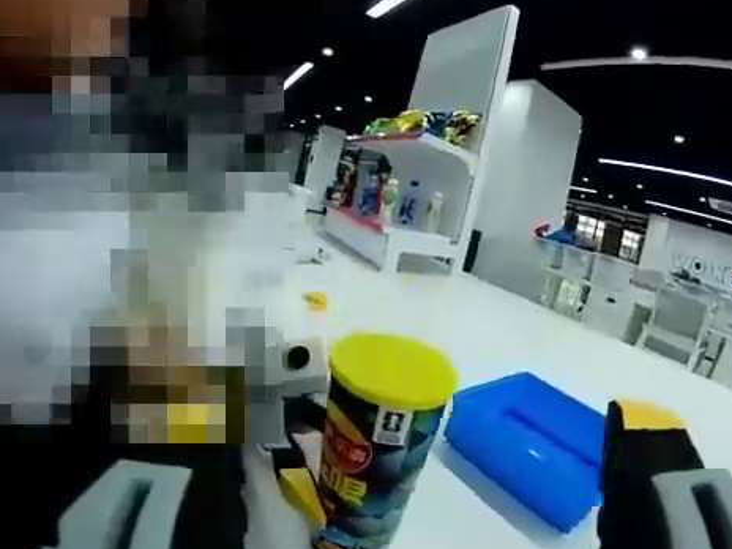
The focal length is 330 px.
Is it the point at (540,322) or the point at (390,254) that's farther from the camera? Use a full sentence.
Answer:
As for the point at (540,322) and the point at (390,254), the farther away is the point at (390,254).
From where this photo was taken, how far away is the point at (516,130)? Round it. Use a full sentence.
Answer:
The camera sees the point at (516,130) at a depth of 2.62 metres.
What's the distance from my viewpoint to the point at (463,448)? Round it. Use a full sentence.
Answer:
The distance from the camera to the point at (463,448) is 0.37 metres.
I'd like the distance from the camera to the point at (524,175). Round it. Use a full sentence.
Answer:
In camera coordinates, the point at (524,175) has a depth of 2.69 metres.
Estimate the distance from the camera to the point at (494,29). Round it. Use a full sentence.
Answer:
Measured from the camera, the point at (494,29) is 1.17 metres away.
Give me the direct distance from the point at (494,29) to the point at (463,448). Round it. Use a full sentence.
Answer:
The distance of the point at (494,29) from the point at (463,448) is about 1.66 metres.
Please report the distance between the lens and the point at (508,480). Round it. Use a full sentence.
Answer:
The camera sees the point at (508,480) at a depth of 0.30 metres.
